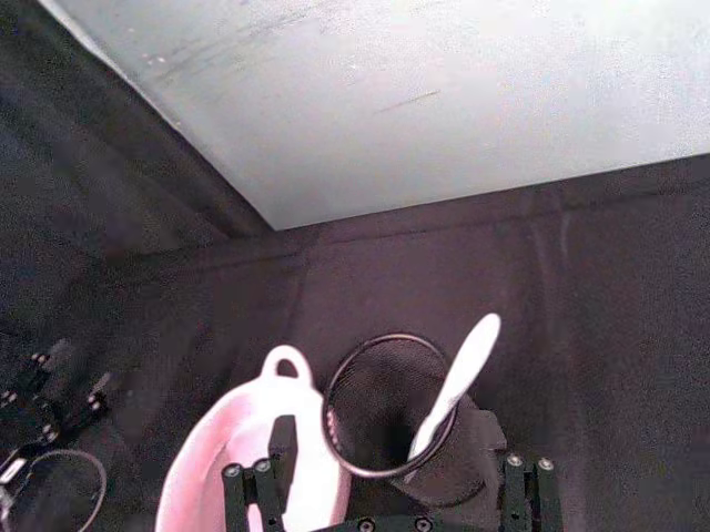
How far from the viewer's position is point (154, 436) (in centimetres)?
49.8

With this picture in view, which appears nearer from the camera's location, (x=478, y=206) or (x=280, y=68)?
(x=478, y=206)

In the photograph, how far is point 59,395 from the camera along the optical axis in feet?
2.13

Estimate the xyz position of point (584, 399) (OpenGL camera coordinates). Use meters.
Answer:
(0.160, -0.092, -0.303)

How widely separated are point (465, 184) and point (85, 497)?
0.78 metres

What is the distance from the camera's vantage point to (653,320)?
30.9 centimetres

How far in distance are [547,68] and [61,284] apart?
96.1 centimetres

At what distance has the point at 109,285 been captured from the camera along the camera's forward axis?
0.79 metres

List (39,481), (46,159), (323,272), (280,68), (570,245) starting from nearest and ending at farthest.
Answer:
(570,245) < (323,272) < (39,481) < (280,68) < (46,159)

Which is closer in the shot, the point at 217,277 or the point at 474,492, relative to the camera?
the point at 474,492

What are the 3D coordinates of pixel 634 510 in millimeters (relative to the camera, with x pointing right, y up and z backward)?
(165, -144, -255)

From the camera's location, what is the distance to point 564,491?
0.909 ft

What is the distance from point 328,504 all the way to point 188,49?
0.76 m

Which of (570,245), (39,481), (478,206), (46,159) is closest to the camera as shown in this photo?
(570,245)

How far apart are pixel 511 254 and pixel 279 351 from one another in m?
0.23

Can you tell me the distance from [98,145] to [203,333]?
526 mm

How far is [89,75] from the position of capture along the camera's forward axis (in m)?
0.78

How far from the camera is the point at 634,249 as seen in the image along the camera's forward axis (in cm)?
34.6

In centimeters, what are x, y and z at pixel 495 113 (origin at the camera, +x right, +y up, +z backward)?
(23.5, 25.7, -72.6)

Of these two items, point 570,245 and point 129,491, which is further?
point 129,491

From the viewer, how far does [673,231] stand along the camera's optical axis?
339 millimetres

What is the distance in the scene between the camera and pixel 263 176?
3.247ft

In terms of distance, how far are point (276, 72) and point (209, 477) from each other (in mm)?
643
